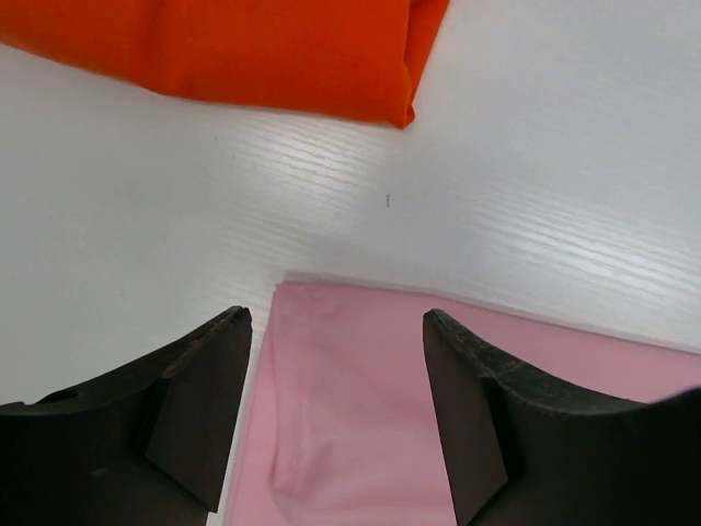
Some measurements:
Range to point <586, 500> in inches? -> 2.1 inches
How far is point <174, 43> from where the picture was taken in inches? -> 7.2 inches
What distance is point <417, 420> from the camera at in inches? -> 9.1 inches
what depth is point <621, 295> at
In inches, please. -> 8.3 inches
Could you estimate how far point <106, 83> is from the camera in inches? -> 8.3 inches
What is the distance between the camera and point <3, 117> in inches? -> 8.6 inches
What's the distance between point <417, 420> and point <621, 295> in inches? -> 4.8 inches
